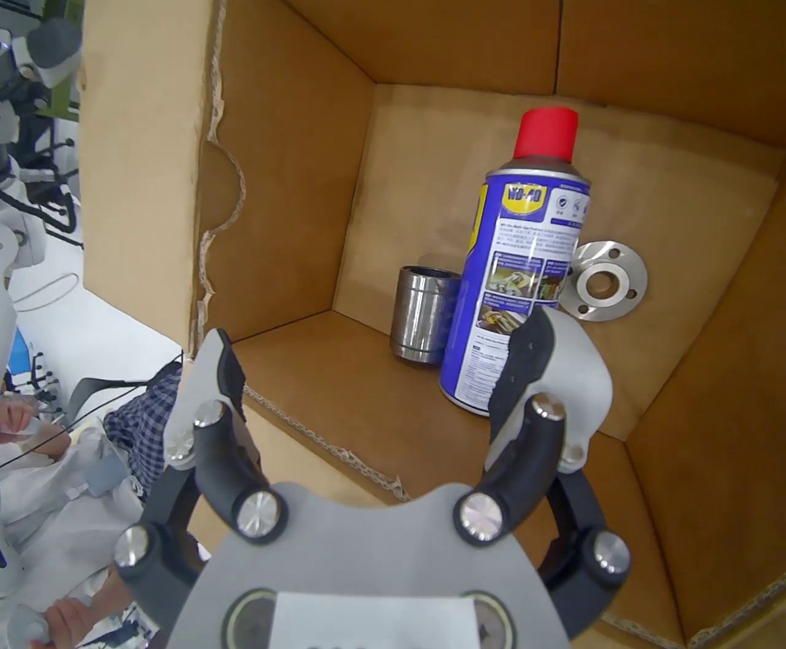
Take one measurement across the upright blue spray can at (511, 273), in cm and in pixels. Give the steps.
Actual span ≈ 19.3 cm
Opposite edges: (470, 411), (562, 107)
Span in the image = √((562 − 470)² + (411 − 107)²) = 318 px
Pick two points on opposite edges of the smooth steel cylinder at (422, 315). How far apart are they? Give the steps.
Actual span ≈ 8.0 cm
Opposite edges: (414, 363), (431, 267)
Span in the image = √((431 − 414)² + (363 − 267)²) = 97 px
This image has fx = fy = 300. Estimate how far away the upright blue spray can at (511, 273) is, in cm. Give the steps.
Distance = focal length × actual span / span in the image = 300 × 19.3 / 318 = 18.2 cm
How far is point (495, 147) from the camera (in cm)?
21.3
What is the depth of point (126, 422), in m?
0.631
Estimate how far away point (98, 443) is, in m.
0.680
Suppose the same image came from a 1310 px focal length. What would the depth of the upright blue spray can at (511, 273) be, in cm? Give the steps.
Distance = focal length × actual span / span in the image = 1310 × 19.3 / 318 = 79.5 cm
